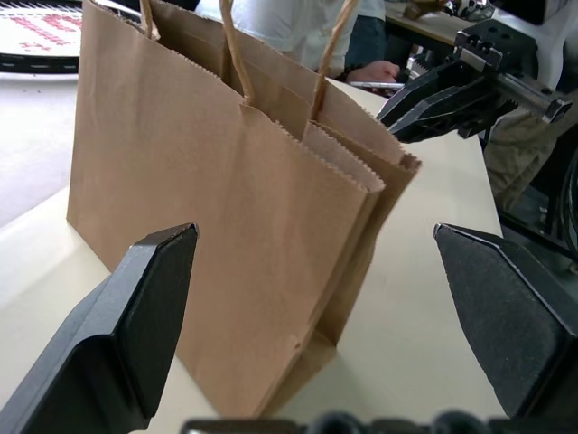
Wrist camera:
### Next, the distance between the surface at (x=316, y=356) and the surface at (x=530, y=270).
170 mm

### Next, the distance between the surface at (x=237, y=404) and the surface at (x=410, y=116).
187 mm

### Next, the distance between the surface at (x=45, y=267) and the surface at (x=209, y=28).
181 mm

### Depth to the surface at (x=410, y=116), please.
213 mm

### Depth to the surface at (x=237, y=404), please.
178 mm

